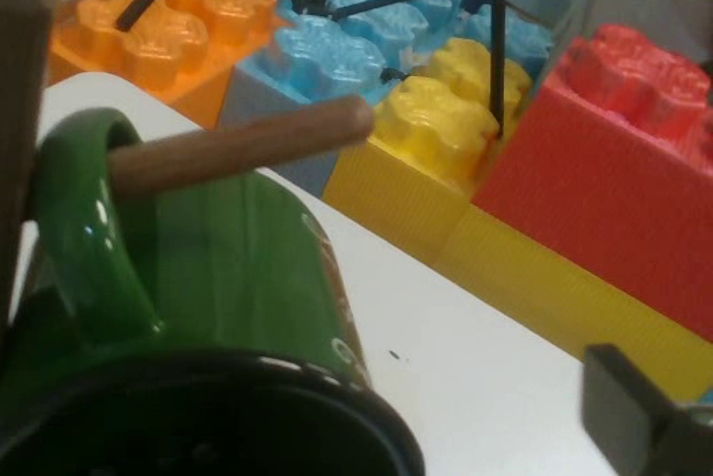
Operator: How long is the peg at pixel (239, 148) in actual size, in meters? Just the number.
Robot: 0.046
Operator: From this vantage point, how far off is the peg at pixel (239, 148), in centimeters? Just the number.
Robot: 13.9
